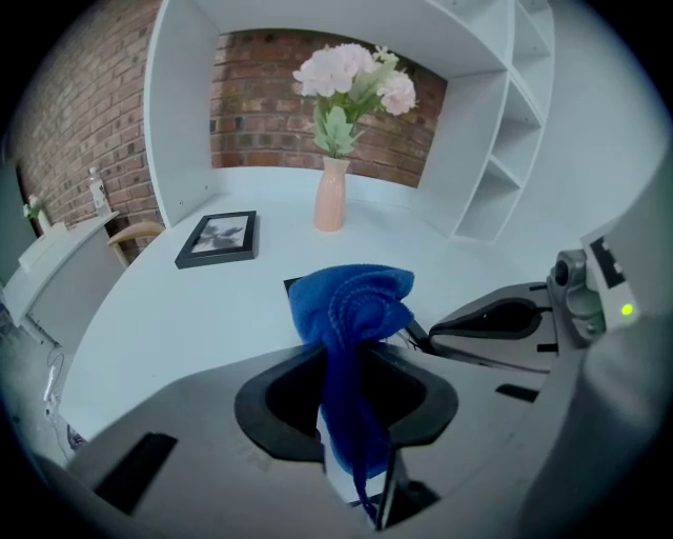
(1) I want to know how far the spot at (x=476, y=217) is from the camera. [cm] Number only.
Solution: 47.8
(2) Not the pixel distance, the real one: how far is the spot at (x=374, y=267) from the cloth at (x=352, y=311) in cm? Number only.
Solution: 3.4
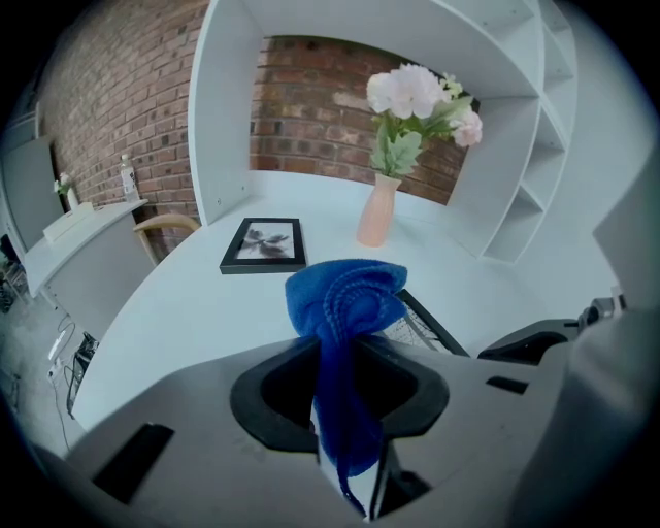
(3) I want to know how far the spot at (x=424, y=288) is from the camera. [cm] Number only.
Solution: 22.0
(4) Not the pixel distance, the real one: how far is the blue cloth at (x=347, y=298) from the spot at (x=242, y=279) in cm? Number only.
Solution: 14.2
